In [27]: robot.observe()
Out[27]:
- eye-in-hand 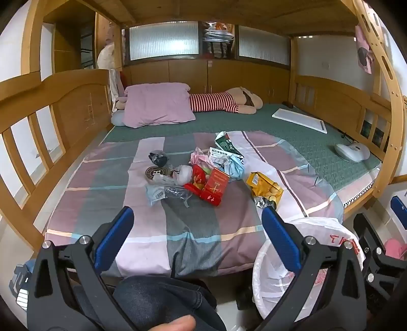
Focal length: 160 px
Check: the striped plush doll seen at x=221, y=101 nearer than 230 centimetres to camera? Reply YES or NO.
YES
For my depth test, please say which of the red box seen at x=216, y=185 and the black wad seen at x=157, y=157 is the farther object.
black wad
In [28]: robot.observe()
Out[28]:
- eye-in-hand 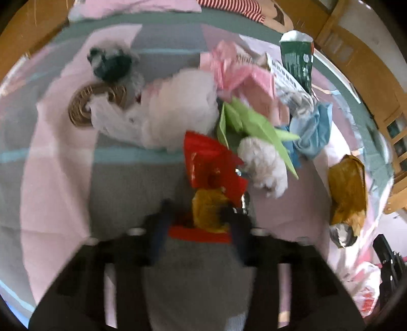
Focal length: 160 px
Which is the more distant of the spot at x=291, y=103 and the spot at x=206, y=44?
spot at x=206, y=44
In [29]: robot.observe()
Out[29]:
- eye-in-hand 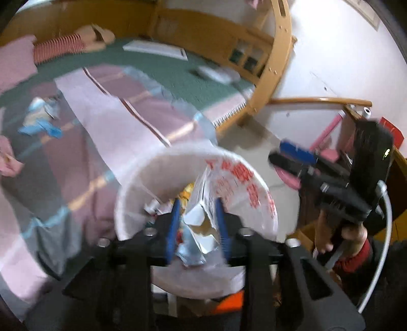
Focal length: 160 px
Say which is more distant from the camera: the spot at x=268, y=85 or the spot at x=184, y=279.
spot at x=268, y=85
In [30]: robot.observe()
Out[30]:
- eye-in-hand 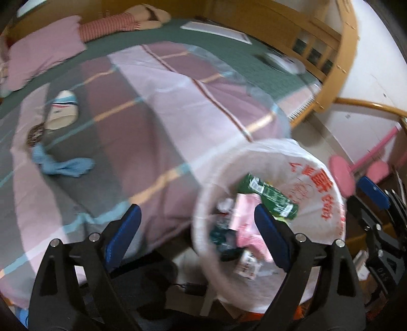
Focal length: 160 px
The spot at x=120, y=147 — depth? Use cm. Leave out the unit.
25.3
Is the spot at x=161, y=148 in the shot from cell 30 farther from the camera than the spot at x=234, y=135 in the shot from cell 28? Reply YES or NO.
YES
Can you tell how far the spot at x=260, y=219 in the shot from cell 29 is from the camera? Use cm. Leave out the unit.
28.9
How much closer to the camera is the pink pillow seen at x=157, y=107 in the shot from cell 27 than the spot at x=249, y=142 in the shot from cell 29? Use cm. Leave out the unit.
23.6
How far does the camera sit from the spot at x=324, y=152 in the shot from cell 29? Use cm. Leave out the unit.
100.6
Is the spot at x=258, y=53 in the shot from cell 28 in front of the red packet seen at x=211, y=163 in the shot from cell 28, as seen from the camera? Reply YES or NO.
NO
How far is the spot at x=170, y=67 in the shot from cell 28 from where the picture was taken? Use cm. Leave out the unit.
19.8
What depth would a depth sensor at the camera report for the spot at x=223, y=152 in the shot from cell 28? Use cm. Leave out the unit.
9.9
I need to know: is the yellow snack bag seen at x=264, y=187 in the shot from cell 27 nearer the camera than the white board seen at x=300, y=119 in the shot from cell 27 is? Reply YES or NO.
YES
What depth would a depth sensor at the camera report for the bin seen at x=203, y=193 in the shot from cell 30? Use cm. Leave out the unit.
20.1
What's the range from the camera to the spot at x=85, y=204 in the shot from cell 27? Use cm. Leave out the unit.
40.6
